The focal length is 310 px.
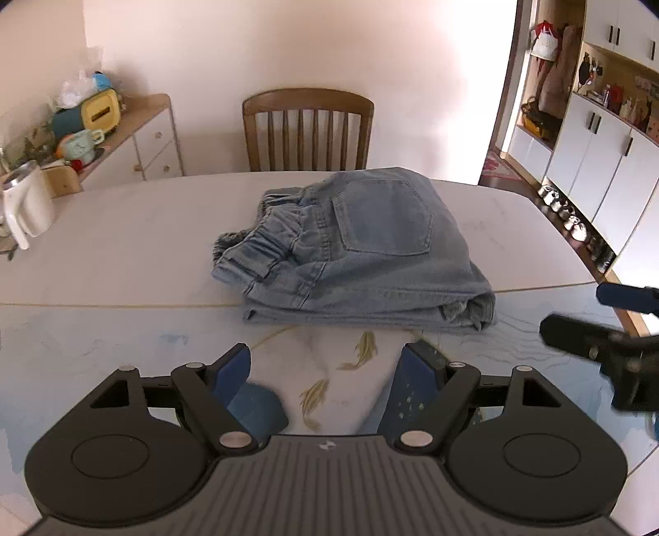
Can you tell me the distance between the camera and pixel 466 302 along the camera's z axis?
0.909 ft

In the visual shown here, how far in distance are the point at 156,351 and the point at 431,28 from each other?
3.909 ft

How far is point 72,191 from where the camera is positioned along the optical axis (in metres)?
0.468

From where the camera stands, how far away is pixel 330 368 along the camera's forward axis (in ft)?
0.801

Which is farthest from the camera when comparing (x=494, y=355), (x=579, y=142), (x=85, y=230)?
(x=579, y=142)

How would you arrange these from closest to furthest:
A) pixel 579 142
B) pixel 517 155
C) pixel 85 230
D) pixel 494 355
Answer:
pixel 494 355 → pixel 85 230 → pixel 579 142 → pixel 517 155

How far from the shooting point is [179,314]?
0.264 meters

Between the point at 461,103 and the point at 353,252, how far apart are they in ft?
3.391

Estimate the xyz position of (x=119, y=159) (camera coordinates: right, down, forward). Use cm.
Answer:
(-56.6, -31.2, 64.8)

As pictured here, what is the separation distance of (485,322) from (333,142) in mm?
909

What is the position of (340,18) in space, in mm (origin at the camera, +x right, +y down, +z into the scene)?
(33, -856, 764)

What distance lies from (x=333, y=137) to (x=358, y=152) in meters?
0.102

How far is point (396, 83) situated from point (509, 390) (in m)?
1.124

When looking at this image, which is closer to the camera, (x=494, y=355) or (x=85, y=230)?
(x=494, y=355)

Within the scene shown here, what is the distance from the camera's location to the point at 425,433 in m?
0.061

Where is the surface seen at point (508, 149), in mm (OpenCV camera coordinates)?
(1611, -1140, 2287)

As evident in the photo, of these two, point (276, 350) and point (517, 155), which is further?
point (517, 155)

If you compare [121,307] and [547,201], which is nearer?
[121,307]

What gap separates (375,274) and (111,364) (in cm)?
26.3

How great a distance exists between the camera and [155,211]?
38.1 centimetres

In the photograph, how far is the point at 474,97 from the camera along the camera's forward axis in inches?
37.11

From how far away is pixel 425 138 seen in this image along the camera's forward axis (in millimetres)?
1066

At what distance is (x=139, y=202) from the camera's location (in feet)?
1.321
